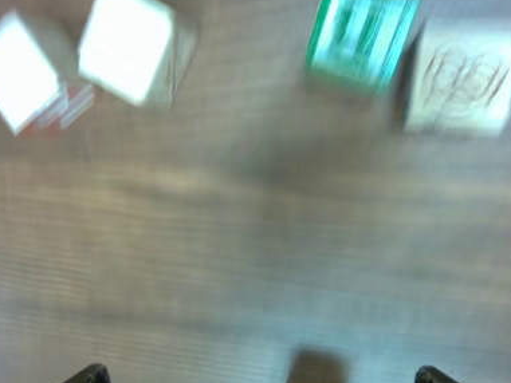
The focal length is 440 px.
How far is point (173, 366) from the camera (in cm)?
22.4
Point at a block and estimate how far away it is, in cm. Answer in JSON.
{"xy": [138, 42], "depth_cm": 15.6}
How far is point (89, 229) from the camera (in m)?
0.215
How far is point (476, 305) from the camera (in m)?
0.181
